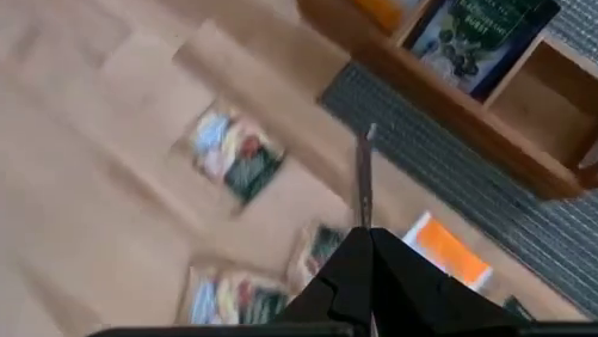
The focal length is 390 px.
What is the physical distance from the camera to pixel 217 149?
0.306 meters

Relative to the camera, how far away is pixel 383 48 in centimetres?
25.6

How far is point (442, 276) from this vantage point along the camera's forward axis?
7.1 centimetres

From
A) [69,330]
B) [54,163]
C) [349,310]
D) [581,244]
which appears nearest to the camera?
[349,310]

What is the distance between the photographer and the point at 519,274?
26.5cm

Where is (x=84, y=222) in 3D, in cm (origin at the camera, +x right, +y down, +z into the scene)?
(-16.4, 4.2, 31.2)

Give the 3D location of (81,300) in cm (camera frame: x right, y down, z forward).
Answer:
(-16.1, 9.8, 30.2)

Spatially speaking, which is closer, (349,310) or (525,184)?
(349,310)

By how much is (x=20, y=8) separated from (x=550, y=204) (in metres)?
0.460

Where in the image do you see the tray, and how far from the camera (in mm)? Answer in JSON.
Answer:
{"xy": [569, 129], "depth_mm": 269}

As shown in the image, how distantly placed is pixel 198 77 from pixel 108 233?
0.140 m

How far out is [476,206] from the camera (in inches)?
10.91

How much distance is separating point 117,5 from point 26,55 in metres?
0.085

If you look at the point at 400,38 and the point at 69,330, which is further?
the point at 69,330

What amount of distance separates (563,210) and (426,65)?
150 millimetres

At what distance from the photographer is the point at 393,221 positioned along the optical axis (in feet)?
0.928

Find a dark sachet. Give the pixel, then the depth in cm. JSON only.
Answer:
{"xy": [365, 182], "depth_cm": 28.9}

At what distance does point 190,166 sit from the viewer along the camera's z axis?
30.9cm

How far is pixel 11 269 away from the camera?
1.025 feet
